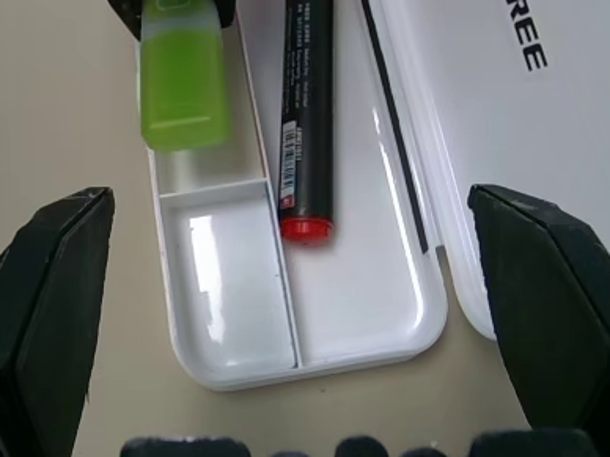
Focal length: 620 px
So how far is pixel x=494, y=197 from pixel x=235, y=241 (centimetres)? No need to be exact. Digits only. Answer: 11
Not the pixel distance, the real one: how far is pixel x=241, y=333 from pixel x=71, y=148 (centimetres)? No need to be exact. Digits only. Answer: 9
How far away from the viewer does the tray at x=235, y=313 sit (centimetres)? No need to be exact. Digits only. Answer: 21
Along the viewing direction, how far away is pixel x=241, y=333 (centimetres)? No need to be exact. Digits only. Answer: 21
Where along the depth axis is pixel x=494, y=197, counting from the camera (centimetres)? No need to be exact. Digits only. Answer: 11
